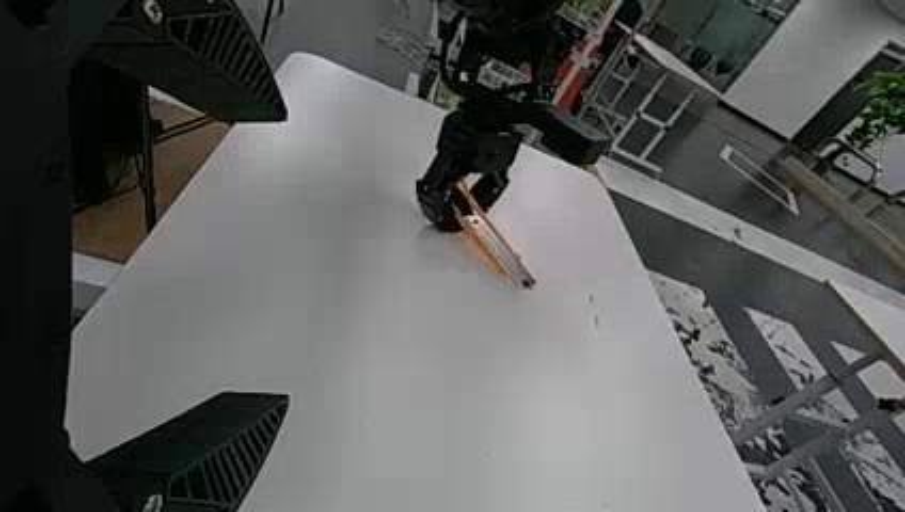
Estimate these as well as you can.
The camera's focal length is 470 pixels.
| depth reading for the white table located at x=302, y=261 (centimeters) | 42 |
